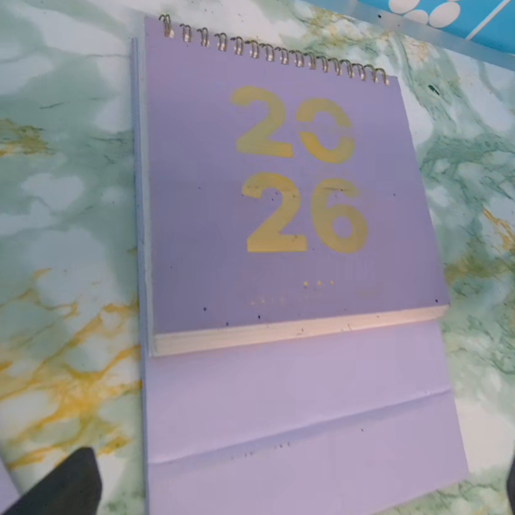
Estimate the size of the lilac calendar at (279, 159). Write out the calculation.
Actual size ≈ 14.0 cm
Endpoints: (265, 46), (301, 336)
Size in pixels = √((301 - 265)² + (336 - 46)²) = 292 px
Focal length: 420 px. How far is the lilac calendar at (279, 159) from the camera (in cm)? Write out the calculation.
Distance = focal length · actual size / size in pixels = 420 · 14.0 / 292 = 20.1 cm
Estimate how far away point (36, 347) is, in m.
0.151
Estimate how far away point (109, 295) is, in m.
0.167
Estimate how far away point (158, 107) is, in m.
0.185
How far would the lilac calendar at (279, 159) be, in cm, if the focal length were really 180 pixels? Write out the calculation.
Distance = focal length · actual size / size in pixels = 180 · 14.0 / 292 = 8.6 cm
